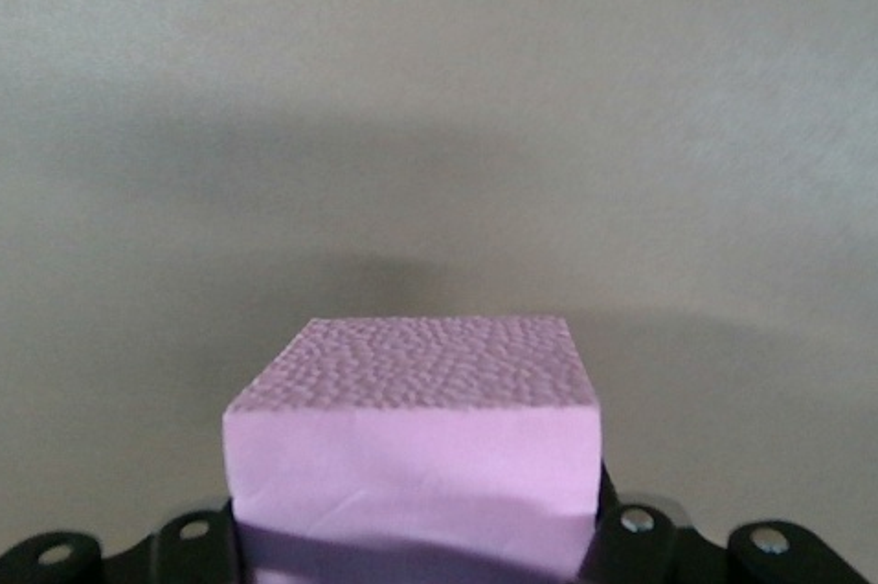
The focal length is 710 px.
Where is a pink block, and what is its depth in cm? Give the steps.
Pixel: (414, 458)
Edges: (226, 471), (597, 471)
Apparent span = 597 - 226 = 371 px
Actual span ≈ 5.8 cm
Depth = focal length · actual span / apparent span = 710 · 5.8 / 371 = 11.1 cm
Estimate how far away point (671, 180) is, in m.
0.235
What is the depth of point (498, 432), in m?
0.109
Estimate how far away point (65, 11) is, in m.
0.254
